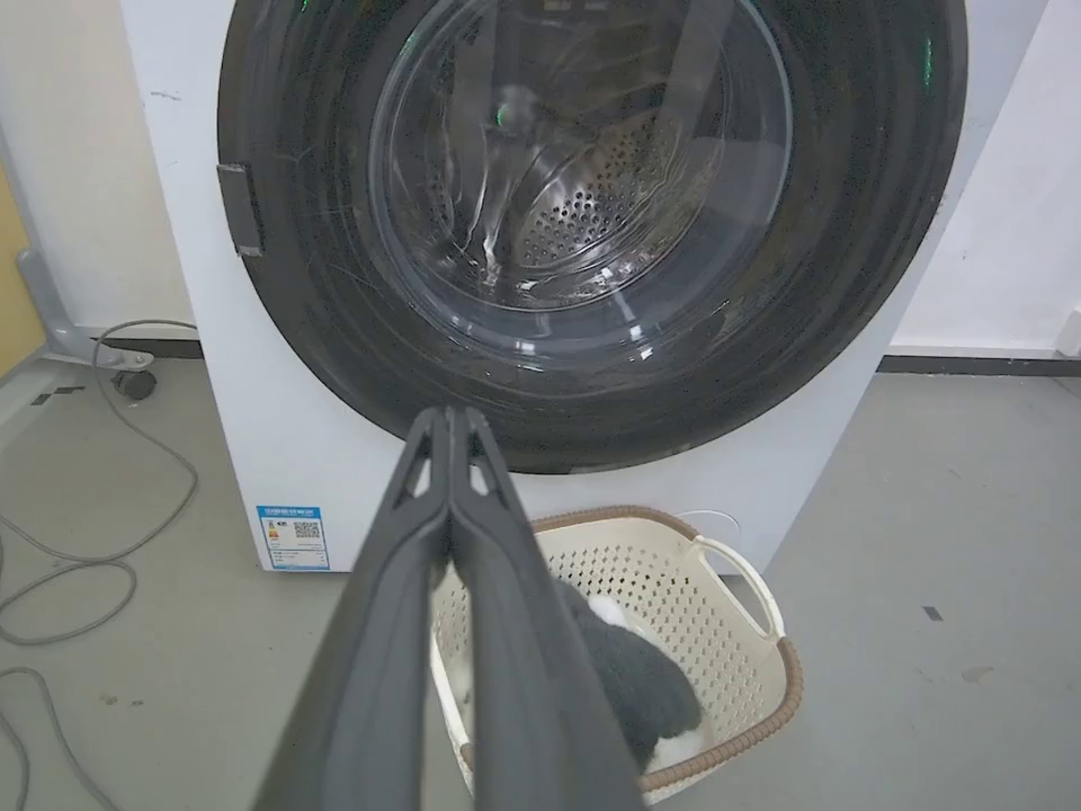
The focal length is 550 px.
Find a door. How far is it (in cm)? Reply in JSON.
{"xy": [309, 338], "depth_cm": 44.4}
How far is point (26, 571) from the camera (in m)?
0.694
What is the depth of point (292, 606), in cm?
66.0
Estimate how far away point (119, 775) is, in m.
0.507
